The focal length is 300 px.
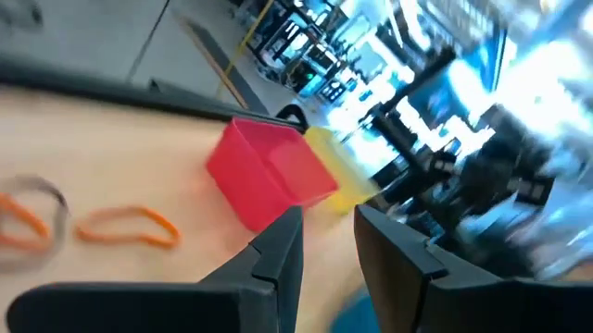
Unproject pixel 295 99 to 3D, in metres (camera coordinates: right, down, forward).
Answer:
(-0.054, -0.970, 4.155)

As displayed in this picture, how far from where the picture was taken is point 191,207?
0.300 metres

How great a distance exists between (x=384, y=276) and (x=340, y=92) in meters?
4.004

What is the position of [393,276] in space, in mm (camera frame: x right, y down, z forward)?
(22, 25, 71)

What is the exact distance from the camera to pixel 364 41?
3.652 meters

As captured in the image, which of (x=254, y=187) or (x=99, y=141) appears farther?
(x=254, y=187)

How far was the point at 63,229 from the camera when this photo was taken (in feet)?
0.653

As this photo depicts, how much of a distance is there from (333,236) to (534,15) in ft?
11.115

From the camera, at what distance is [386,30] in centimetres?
354.4

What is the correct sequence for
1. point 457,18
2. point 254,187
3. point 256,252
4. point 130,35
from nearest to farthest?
point 256,252 < point 254,187 < point 130,35 < point 457,18

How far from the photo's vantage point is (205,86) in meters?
2.635

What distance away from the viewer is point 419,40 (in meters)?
3.416

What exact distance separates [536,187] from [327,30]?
3671 millimetres

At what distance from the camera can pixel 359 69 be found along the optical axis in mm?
3769

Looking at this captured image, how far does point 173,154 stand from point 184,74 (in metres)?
2.455

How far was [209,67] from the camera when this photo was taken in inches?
117.00

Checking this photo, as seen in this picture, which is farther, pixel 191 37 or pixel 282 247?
pixel 191 37
